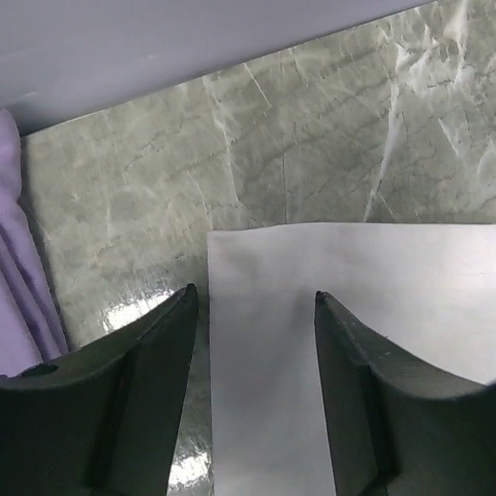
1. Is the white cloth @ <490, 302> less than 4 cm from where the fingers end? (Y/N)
N
